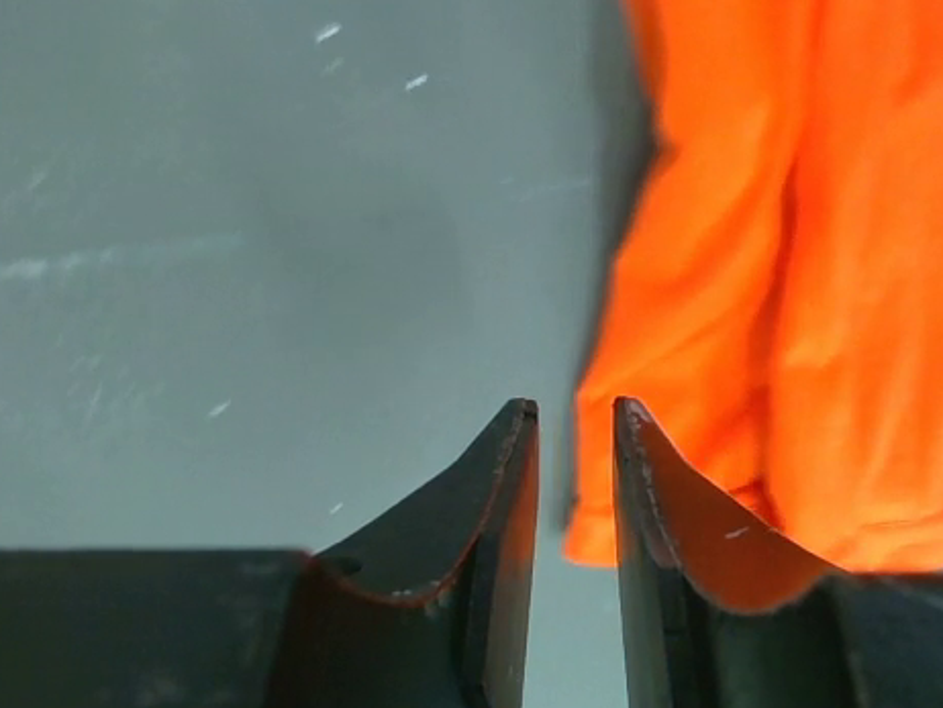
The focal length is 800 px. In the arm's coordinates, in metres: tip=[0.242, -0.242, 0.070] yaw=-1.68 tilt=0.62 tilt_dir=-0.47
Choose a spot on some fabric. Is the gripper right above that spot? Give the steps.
Fabric: at (921, 37)
Going straight down, the gripper lands at: (518, 325)
Error right in the picture ≈ 0.096 m
Error up in the picture ≈ 0.069 m
Picture right, in the arm's axes = (cos(yaw), sin(yaw)) = (cos(-1.68), sin(-1.68)) = (-0.109, -0.994)
Picture up, in the arm's axes = (-sin(yaw), cos(yaw)) = (0.994, -0.109)
Move = error right · picture right + error up · picture up = 0.096 · (-0.109, -0.994) + 0.069 · (0.994, -0.109) = (0.058, -0.103) m
Goal = tip + move = (0.242, -0.242) + (0.058, -0.103) = (0.300, -0.345) m
Length of the move = √(0.058² + (-0.103)²) = 0.118 m
Lined up (within 0.02 m)? 0.118 ≥ 0.02, so no
